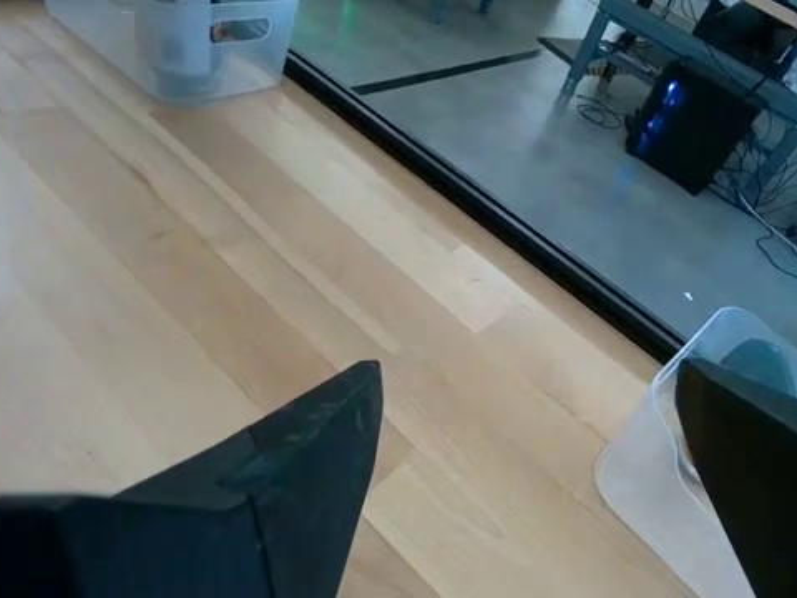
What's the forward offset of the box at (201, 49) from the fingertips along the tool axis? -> 0.362 m
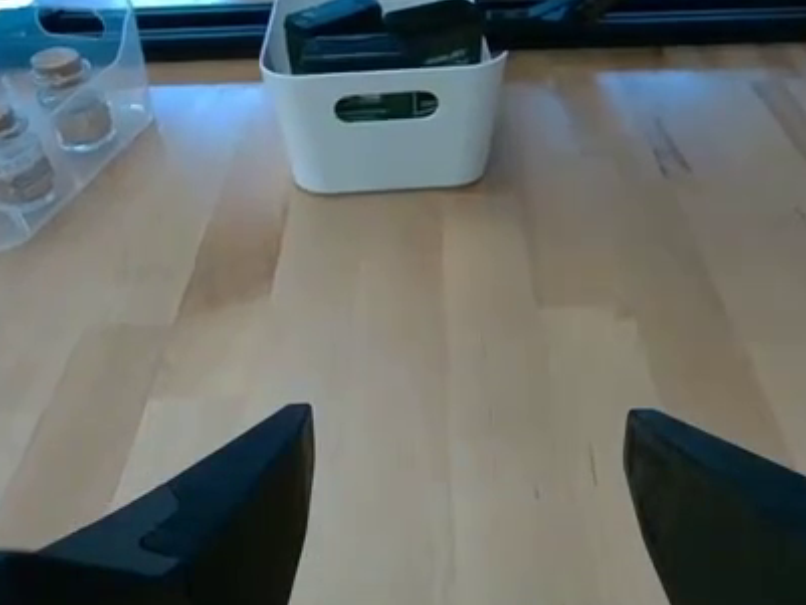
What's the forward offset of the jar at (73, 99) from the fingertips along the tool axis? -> 0.335 m
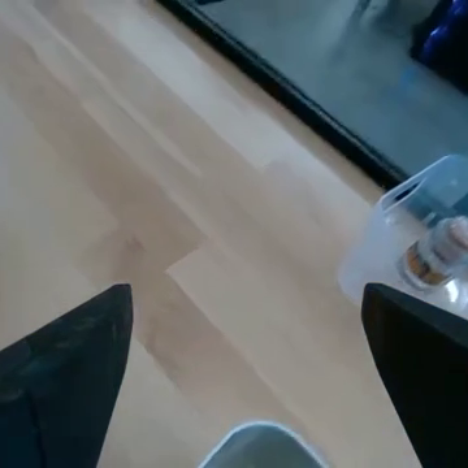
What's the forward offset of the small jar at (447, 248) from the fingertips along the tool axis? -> 0.203 m
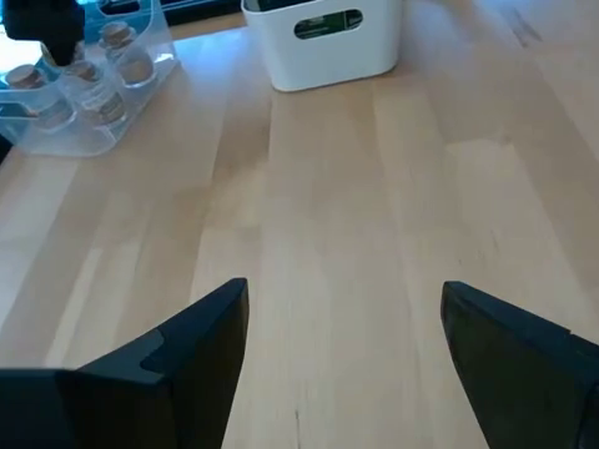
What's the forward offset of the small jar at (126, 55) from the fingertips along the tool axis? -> 0.336 m
